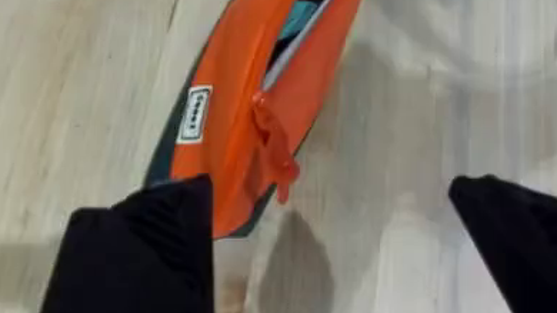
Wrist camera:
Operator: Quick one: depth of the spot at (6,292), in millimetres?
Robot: It's roughly 288 mm from the lens.
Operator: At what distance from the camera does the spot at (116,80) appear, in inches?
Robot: 13.5 in, roughly.
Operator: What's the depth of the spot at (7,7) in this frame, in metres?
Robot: The depth is 0.329 m.
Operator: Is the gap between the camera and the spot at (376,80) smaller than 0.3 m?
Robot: No
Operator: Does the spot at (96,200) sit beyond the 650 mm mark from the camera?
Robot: No
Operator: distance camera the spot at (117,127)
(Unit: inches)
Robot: 13.2 in.
